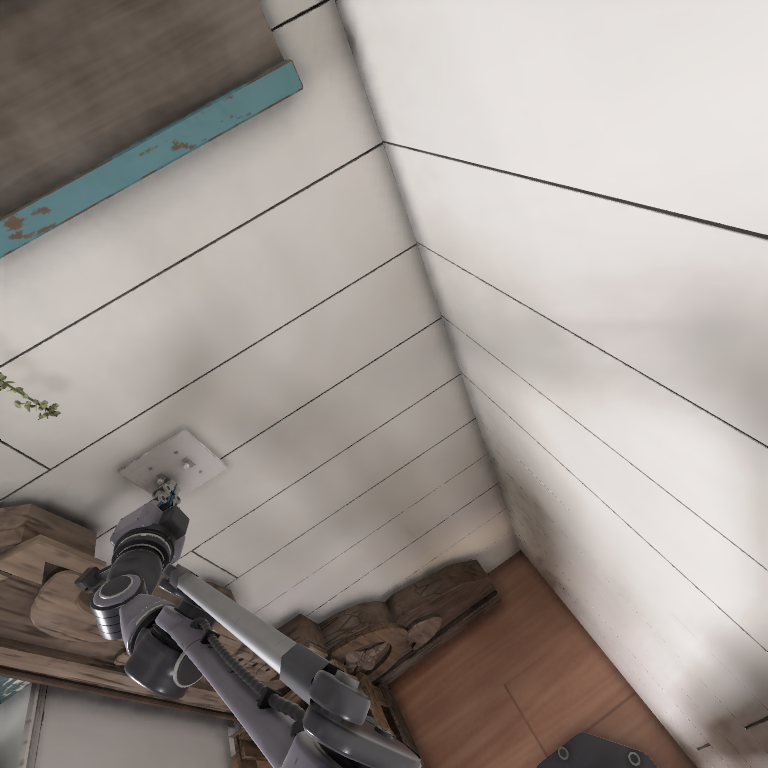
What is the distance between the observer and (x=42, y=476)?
0.60m

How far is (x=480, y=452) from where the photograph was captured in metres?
1.05

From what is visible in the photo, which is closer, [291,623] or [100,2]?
[100,2]

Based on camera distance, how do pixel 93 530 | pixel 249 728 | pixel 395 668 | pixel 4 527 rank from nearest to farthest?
pixel 249 728 < pixel 4 527 < pixel 93 530 < pixel 395 668

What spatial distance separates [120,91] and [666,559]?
2.639ft

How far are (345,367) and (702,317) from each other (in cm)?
53.2

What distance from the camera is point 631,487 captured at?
1.642 feet

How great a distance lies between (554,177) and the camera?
323mm

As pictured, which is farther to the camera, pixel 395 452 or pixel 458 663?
pixel 458 663

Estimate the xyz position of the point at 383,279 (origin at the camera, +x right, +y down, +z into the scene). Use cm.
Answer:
(-0.1, -16.7, 66.9)

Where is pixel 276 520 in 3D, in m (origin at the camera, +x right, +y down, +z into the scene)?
(-0.222, 0.282, 0.865)

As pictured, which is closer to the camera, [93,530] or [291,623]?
[93,530]

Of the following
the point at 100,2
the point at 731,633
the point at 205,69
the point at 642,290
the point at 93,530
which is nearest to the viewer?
the point at 642,290

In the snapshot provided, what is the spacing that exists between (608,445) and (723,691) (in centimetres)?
45.2

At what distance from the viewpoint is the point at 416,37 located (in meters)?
0.37

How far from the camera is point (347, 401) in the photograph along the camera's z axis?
774mm

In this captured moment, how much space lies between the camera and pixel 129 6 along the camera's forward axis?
381 mm

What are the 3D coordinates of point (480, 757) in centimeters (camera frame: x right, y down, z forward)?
(27.0, 104.6, 117.4)

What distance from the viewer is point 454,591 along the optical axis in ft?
4.08

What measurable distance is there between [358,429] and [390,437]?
0.09 m

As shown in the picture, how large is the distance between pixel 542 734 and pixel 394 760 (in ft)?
4.44

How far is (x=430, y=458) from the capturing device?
97.7 centimetres

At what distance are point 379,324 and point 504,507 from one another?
820 millimetres
